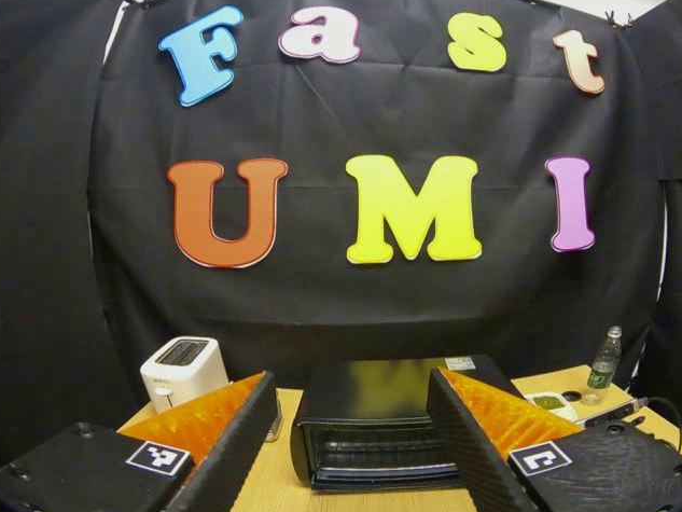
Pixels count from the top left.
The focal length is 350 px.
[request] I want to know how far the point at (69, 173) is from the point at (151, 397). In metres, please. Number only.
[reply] 0.614
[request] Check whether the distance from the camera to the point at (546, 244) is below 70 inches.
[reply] Yes.
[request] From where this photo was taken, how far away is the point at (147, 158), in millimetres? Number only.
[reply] 738
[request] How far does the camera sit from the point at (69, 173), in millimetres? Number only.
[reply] 623
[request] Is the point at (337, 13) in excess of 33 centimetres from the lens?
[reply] Yes.
